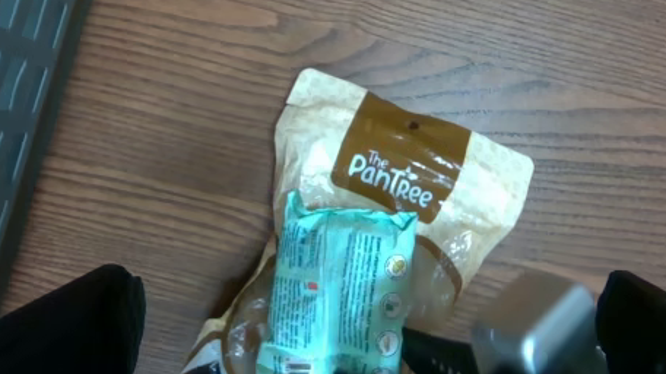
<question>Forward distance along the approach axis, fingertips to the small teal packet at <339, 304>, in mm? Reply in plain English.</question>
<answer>In the gripper's forward direction, the gap from the tips to the small teal packet at <339, 304> measures 106mm.</answer>
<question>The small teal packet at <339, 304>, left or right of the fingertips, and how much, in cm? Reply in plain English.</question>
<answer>The TCP must translate sideways to align with the small teal packet at <339, 304>, by 1.1cm to the left.</answer>
